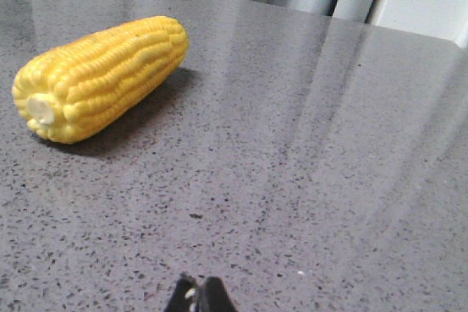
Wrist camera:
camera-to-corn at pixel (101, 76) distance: 22.4 cm
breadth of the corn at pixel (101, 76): 4.7 cm
